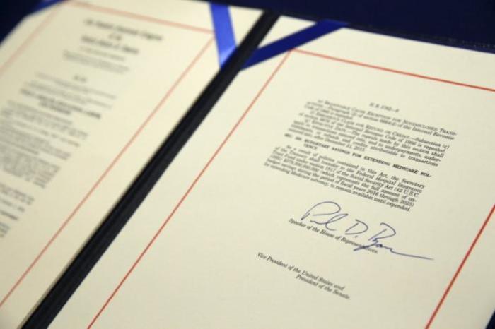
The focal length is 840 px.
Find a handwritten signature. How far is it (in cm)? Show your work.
Location: (355, 229)
Edge pixels: (310, 208), (431, 259)
Span in pixels = sqrt((431 - 310)^2 + (259 - 208)^2) = 131 px
Real span ≈ 9.5 cm
Depth = focal length * real span / span in pixels = 840 * 9.5 / 131 = 60.9 cm
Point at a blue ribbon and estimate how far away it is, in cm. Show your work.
Location: (293, 41)
Edge pixels: (242, 67), (346, 22)
Span in pixels = sqrt((346 - 242)^2 + (67 - 22)^2) = 113 px
Real span ≈ 9.8 cm
Depth = focal length * real span / span in pixels = 840 * 9.8 / 113 = 72.8 cm
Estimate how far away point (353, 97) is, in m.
0.665
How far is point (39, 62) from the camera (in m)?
0.878
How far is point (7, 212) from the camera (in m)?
0.763
